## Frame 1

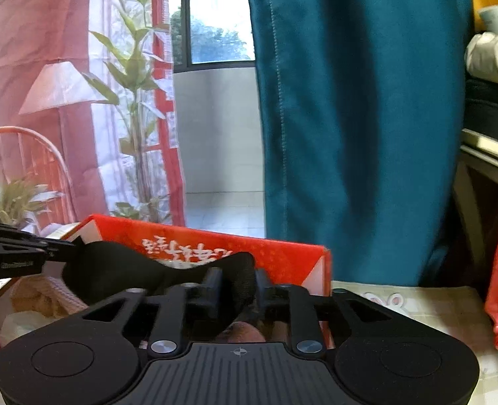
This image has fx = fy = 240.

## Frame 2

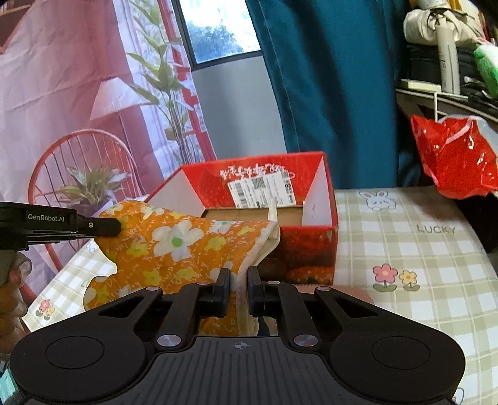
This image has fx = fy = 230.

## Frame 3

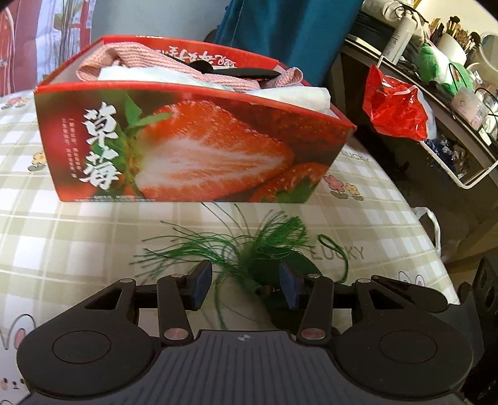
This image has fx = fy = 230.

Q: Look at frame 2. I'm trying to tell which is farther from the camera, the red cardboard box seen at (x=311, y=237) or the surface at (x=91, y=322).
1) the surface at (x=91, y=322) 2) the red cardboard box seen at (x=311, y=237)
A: 2
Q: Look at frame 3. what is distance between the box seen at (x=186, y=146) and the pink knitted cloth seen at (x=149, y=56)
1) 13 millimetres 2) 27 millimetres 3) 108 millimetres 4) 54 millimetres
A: 3
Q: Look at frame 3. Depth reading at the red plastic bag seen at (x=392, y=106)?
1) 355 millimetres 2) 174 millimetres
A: 1
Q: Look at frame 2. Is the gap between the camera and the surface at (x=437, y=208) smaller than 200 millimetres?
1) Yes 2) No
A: 2
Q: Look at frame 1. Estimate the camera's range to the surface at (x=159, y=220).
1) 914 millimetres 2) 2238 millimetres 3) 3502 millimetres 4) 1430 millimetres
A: 1
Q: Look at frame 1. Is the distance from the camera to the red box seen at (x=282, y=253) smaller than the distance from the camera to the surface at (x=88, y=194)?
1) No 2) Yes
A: 2
